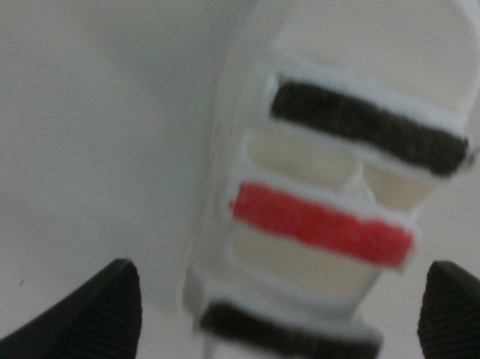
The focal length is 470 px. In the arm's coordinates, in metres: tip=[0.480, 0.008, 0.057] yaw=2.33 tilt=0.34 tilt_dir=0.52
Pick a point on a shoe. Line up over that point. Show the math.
Shoe: at (340, 183)
Where the gripper would land: (282, 296)
Error right in the picture ≈ 0.012 m
Error up in the picture ≈ 0.030 m
Picture right, in the arm's axes = (cos(yaw), sin(yaw)) = (cos(2.33), sin(2.33)) = (-0.688, 0.725)
Picture up, in the arm's axes = (-sin(yaw), cos(yaw)) = (-0.725, -0.688)
Move = error right * picture right + error up * picture up = 0.012 * (-0.688, 0.725) + 0.030 * (-0.725, -0.688) = (-0.030, -0.012) m
Target = tip + move = (0.480, 0.008) + (-0.030, -0.012) = (0.450, -0.004) m
Length of the move = sqrt((-0.030)^2 + (-0.012)^2) = 0.032 m
Lined up before the move (within 0.02 m)? 0.032 >= 0.02, so no
